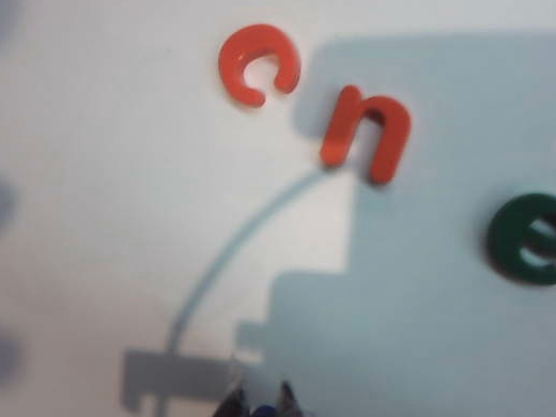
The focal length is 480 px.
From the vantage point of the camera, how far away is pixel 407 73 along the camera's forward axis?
13.4cm

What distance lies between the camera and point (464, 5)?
0.129m

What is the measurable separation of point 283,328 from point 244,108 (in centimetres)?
6.8

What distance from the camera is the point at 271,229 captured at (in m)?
0.147

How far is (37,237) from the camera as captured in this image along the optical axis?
17.1 cm

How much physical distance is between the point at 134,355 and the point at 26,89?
9.6 centimetres

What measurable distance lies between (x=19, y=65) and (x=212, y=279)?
0.099m

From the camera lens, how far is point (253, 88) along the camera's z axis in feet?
0.472

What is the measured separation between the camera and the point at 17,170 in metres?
0.172

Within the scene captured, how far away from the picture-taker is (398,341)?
0.138m

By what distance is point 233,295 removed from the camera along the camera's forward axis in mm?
151

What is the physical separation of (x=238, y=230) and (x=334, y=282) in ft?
0.109

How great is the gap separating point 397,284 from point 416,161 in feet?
0.116

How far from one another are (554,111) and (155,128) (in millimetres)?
116

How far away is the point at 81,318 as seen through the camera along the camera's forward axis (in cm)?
16.7

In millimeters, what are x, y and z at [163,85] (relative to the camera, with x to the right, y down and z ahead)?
(-36, -39, 155)

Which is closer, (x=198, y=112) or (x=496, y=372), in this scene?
(x=496, y=372)

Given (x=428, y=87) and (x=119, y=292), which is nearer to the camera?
(x=428, y=87)

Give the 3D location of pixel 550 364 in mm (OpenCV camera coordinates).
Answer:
(72, 41, 126)

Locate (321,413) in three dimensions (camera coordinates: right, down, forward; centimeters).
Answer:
(1.3, 6.1, 14.5)

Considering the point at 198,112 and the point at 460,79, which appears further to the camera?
the point at 198,112
